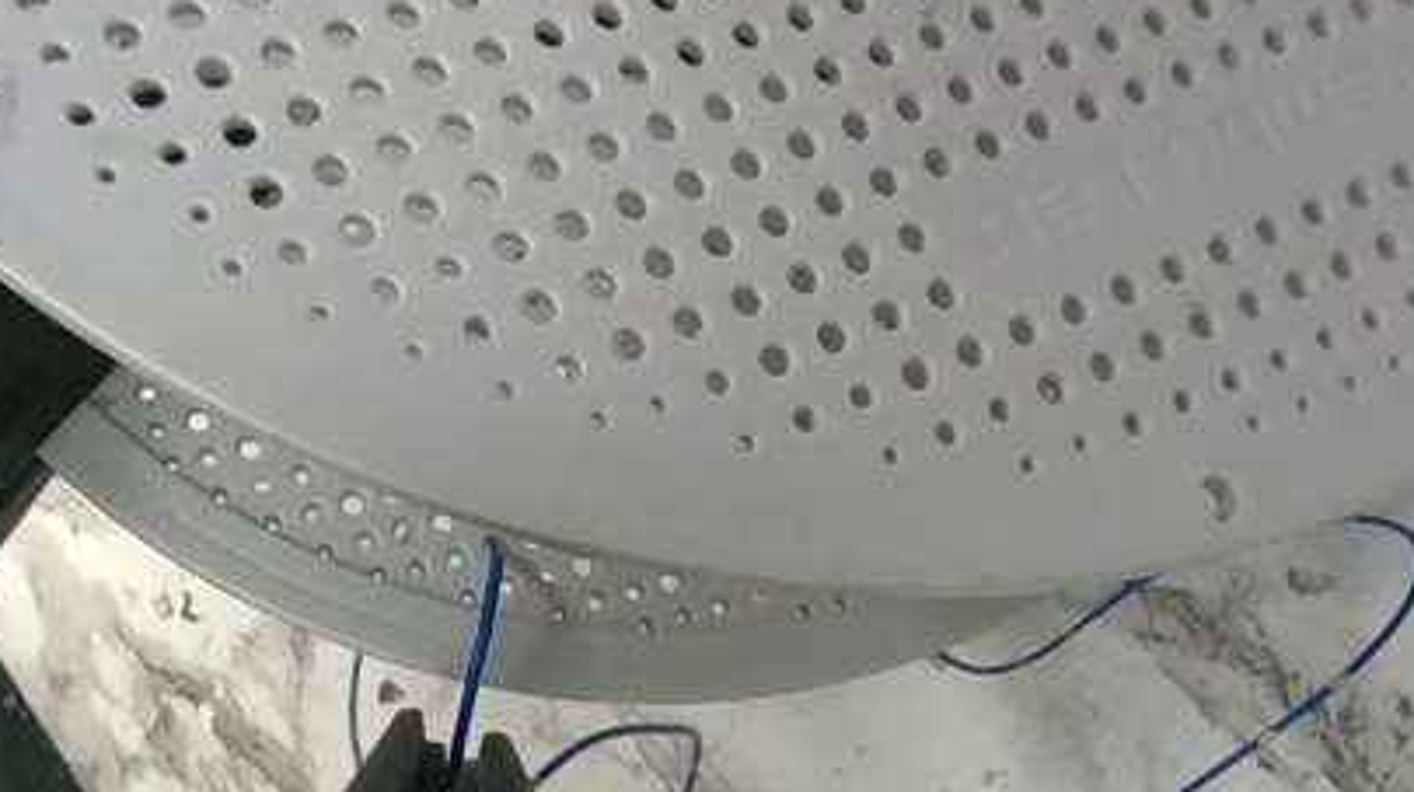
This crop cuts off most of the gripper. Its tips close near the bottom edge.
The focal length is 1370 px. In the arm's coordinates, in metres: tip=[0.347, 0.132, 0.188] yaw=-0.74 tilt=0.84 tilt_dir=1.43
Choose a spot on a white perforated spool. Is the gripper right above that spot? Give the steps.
White perforated spool: at (906, 162)
Spot straight below the gripper: (929, 522)
Error right in the picture ≈ 0.047 m
Error up in the picture ≈ 0.059 m
Picture right, in the arm's axes = (cos(yaw), sin(yaw)) = (cos(-0.74), sin(-0.74)) = (0.738, -0.674)
Picture up, in the arm's axes = (-sin(yaw), cos(yaw)) = (0.674, 0.738)
Move = error right · picture right + error up · picture up = 0.047 · (0.738, -0.674) + 0.059 · (0.674, 0.738) = (0.074, 0.012) m
New position = tip + move = (0.347, 0.132) + (0.074, 0.012) = (0.421, 0.144) m
Length of the move = √(0.074² + 0.012²) = 0.075 m
Lined up (within 0.02 m)? 0.075 ≥ 0.02, so no
